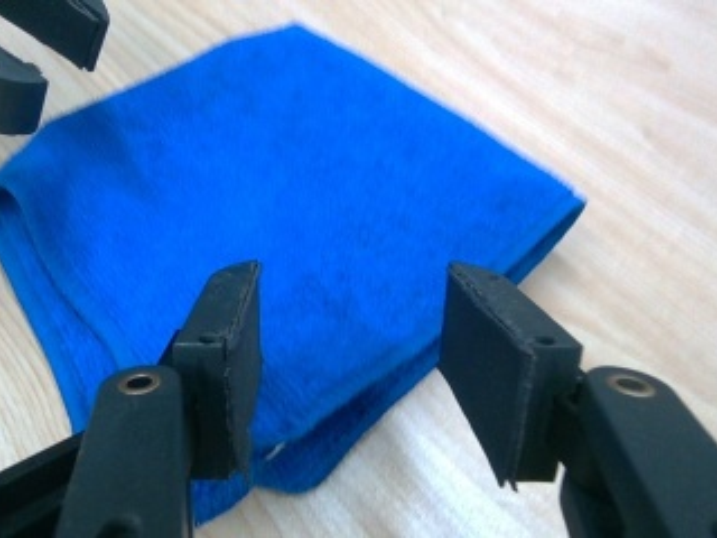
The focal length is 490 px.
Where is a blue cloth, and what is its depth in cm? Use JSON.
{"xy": [274, 158], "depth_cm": 17.3}
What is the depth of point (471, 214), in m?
0.155
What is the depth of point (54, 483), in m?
0.063
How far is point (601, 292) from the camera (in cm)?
16.8
